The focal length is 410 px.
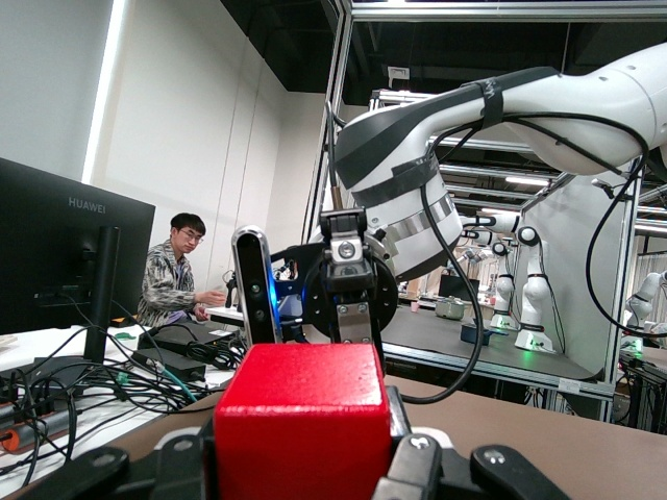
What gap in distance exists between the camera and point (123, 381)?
78.5 cm

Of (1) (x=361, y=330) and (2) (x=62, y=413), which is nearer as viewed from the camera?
(1) (x=361, y=330)

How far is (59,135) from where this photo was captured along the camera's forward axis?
2.699 metres

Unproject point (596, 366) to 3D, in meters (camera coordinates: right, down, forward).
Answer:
(1.221, 0.525, 1.880)

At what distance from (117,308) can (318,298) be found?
3.017 ft

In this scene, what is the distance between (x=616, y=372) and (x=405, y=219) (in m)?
1.867

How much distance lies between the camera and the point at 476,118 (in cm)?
44.4

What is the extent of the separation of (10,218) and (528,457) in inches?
43.29

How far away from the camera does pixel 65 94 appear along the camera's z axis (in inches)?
105.79

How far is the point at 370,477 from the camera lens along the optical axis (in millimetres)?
108

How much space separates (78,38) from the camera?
8.913ft

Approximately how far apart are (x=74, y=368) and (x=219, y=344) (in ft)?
1.474

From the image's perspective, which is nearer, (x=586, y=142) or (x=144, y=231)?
(x=586, y=142)

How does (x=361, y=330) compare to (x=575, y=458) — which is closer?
(x=361, y=330)

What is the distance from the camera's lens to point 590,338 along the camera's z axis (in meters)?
1.965

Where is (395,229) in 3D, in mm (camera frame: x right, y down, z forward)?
(63, -27, 433)

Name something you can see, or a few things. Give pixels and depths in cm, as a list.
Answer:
- red block [303, 422]: 10.7 cm

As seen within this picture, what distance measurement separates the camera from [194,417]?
2.503 feet
